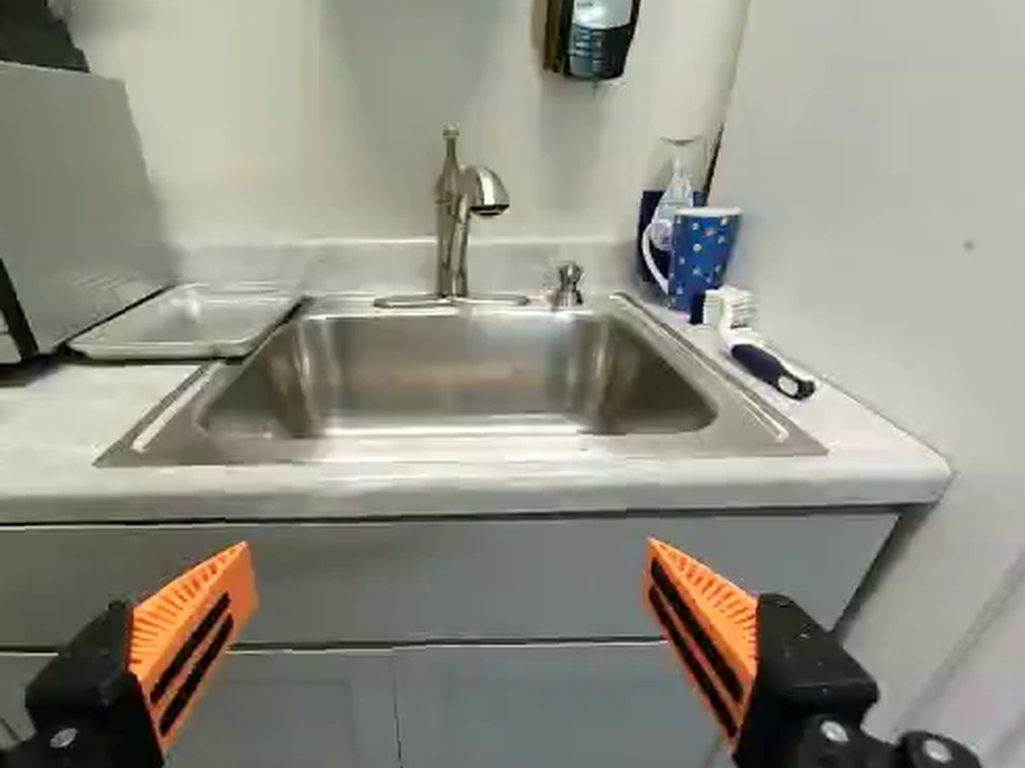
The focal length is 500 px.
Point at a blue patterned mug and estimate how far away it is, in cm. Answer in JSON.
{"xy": [702, 230], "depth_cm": 66.0}
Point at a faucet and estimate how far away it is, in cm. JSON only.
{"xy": [470, 193], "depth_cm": 55.4}
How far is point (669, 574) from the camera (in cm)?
15.7
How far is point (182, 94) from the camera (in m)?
0.731
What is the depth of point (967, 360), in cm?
36.8
